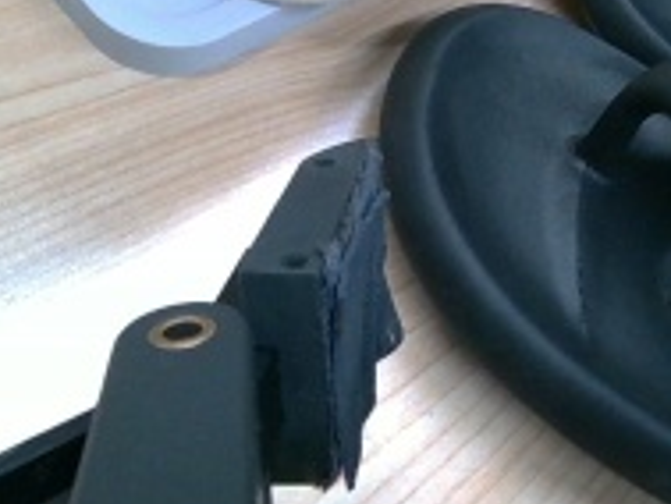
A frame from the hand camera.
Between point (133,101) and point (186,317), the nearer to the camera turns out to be point (186,317).
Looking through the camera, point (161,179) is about 7.3 inches away.
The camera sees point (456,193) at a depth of 7.2 inches.
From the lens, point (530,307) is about 6.9 inches away.
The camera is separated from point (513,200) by 7.4 inches.
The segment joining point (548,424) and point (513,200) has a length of 2.2 inches.
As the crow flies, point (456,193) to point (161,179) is 2.7 inches.
